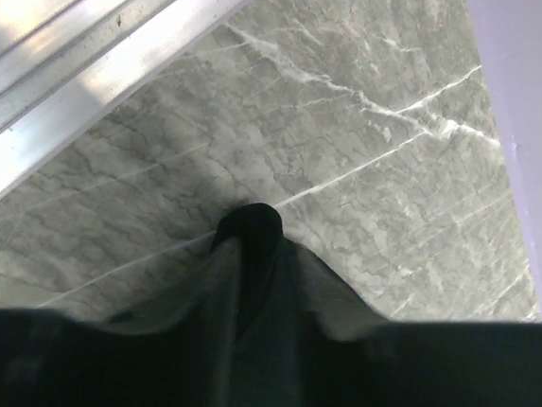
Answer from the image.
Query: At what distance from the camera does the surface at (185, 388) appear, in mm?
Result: About 81 millimeters
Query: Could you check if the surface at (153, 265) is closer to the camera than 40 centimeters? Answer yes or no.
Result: Yes
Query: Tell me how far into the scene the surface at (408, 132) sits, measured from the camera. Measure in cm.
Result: About 22.6 centimeters
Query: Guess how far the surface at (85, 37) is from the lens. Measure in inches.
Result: About 5.5 inches
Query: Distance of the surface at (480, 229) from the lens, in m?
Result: About 0.296 meters
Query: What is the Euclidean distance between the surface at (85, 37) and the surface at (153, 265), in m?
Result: About 0.098 meters
